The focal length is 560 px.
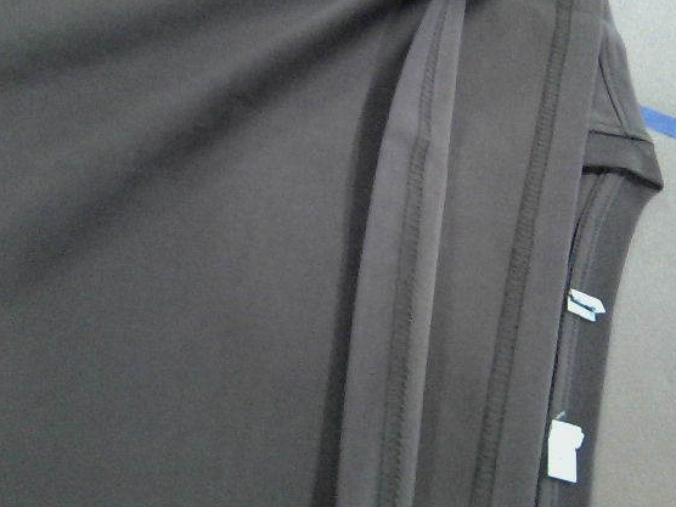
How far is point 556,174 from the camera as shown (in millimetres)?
224

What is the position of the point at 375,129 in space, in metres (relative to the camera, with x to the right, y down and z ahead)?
(0.014, -0.048, 0.217)

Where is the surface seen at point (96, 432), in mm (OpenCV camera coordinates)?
(-74, 54, 174)

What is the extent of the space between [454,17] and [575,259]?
0.368 ft

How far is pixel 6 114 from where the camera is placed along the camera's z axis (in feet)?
0.625

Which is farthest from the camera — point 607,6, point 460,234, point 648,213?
point 607,6

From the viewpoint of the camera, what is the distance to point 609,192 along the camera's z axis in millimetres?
228

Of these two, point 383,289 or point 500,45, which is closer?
point 383,289

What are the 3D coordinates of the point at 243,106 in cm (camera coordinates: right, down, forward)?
(-3.5, -5.4, 20.7)

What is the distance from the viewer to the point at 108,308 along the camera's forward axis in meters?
0.183

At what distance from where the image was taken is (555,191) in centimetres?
22.2

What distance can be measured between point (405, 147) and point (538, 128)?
0.060 m

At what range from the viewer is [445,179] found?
0.217 m

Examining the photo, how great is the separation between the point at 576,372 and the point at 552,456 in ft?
0.105

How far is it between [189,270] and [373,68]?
10.7 centimetres

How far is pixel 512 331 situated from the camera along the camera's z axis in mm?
206

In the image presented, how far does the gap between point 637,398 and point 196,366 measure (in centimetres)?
16.4

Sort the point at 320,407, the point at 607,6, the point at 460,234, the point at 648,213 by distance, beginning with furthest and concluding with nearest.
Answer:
the point at 607,6 → the point at 648,213 → the point at 460,234 → the point at 320,407

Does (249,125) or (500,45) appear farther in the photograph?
(500,45)

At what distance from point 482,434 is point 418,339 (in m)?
0.040

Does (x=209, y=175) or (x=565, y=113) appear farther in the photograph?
(x=565, y=113)

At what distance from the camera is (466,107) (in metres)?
0.226

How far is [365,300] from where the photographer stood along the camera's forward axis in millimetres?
195
